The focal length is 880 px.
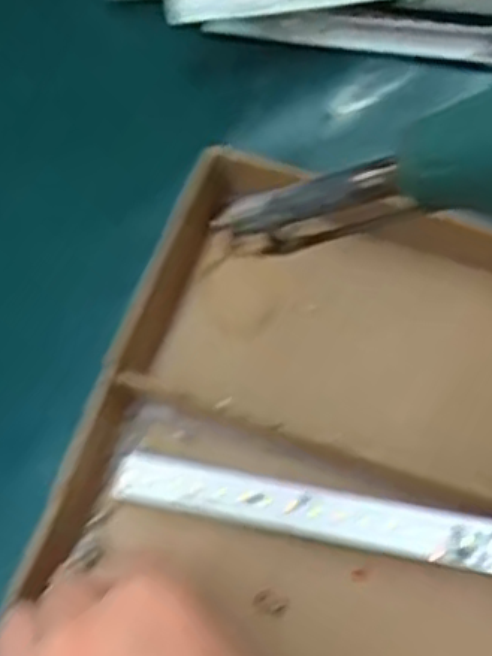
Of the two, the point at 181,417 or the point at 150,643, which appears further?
the point at 181,417

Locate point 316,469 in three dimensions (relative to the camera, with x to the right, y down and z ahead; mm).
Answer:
(29, 59, 360)

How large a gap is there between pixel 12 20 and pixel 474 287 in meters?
0.28

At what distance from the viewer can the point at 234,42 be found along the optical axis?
0.44m

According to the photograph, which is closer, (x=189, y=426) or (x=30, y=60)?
(x=189, y=426)

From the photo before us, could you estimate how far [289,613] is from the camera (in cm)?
34.3

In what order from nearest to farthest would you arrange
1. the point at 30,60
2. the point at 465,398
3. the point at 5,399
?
1. the point at 465,398
2. the point at 5,399
3. the point at 30,60

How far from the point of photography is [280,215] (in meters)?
0.31

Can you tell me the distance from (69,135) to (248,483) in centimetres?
20.9

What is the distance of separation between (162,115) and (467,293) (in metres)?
0.18

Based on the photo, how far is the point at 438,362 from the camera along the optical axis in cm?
36.9

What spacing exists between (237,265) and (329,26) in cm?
13.5

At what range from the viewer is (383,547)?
32.9 cm

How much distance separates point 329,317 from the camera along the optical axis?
1.243 feet

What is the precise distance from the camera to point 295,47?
17.14 inches

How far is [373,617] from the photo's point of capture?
33.7 centimetres

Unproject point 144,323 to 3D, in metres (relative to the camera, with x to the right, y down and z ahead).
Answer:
(-0.041, -0.001, 0.363)

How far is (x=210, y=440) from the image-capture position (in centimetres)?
37.0

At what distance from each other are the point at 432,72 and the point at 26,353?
238mm

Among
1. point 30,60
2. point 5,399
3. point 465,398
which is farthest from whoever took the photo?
point 30,60

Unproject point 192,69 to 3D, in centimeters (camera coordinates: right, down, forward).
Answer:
(-2.5, -12.6, 43.7)

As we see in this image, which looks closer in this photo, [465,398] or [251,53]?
[465,398]
